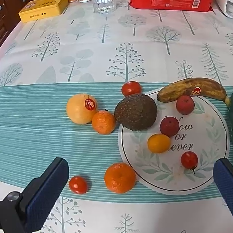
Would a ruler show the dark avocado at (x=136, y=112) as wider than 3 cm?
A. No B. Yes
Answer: B.
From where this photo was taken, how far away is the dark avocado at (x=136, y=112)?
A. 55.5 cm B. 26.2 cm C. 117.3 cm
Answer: B.
